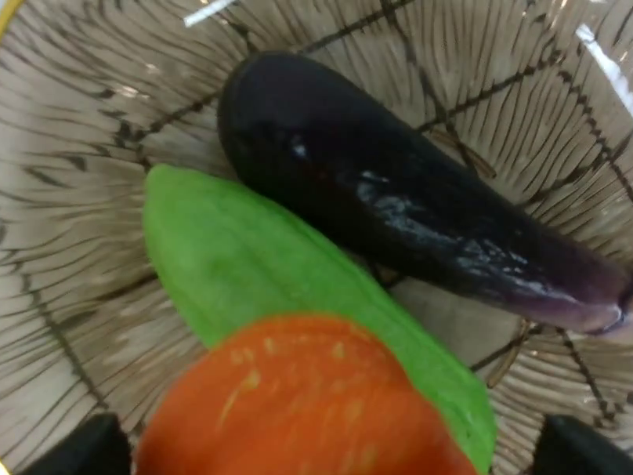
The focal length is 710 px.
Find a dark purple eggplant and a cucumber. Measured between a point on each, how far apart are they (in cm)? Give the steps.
Dark purple eggplant: at (402, 204), depth ~ 17.9 cm
Cucumber: at (222, 251), depth ~ 17.6 cm
Offset across the image ~ 4.7 cm
Depth offset = 17.9 - 17.6 = 0.3 cm
Straight-line distance = sqrt(offset across the image**2 + depth offset**2) = sqrt(4.7**2 + 0.3**2) = 4.7 cm
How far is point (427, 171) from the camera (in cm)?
18.1
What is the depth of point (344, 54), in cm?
23.0
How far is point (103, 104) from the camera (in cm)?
19.6
